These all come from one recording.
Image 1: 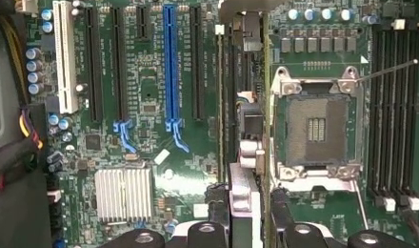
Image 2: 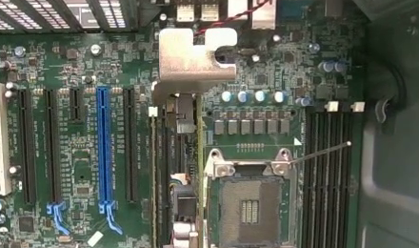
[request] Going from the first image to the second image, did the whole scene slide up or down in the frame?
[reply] down
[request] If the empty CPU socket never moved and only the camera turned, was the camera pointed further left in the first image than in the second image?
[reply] yes
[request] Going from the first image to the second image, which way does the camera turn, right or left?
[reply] right
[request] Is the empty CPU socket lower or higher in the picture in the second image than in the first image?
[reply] lower
